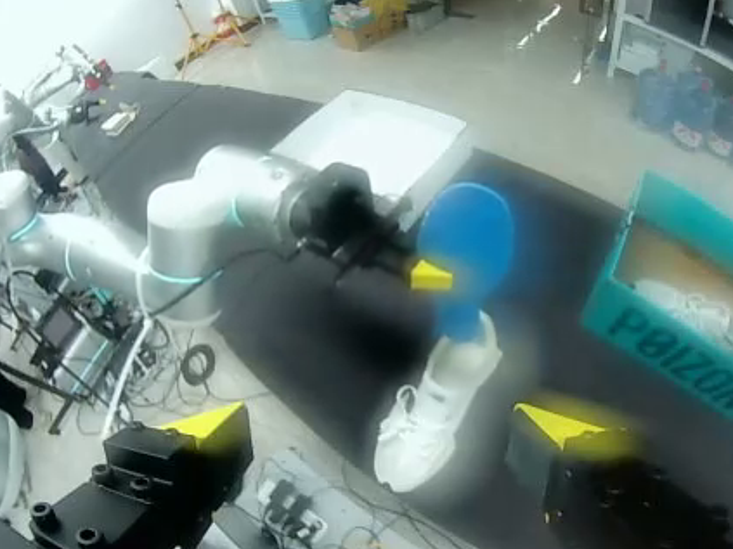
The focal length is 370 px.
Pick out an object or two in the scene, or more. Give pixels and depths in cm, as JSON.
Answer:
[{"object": "shoebox", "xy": [694, 298], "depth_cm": 42.9}, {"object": "sneaker", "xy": [421, 411], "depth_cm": 44.4}, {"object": "insole", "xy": [463, 239], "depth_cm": 30.3}]

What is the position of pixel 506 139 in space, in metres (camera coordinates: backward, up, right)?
(-1.910, 0.788, 0.805)

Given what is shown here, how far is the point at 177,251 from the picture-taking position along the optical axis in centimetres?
40.4

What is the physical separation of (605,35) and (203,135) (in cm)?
303.4

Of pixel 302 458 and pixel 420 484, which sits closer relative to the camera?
pixel 420 484

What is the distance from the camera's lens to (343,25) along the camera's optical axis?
8.714 feet

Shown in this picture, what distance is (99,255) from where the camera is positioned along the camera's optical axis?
0.433 meters

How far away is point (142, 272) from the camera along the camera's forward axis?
0.422 metres

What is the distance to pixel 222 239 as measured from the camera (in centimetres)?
44.9

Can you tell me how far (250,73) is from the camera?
3.190m

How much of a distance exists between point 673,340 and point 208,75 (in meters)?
4.542

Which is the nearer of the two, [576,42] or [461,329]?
[461,329]

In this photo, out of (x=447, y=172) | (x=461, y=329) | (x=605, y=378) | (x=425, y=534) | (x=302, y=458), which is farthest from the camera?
(x=302, y=458)

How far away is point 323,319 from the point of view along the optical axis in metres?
0.677

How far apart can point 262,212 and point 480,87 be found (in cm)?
237.4

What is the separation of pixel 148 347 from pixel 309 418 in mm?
1534

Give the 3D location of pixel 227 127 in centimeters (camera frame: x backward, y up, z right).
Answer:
(-115.0, 51.6, -49.2)

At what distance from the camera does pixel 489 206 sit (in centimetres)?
26.2
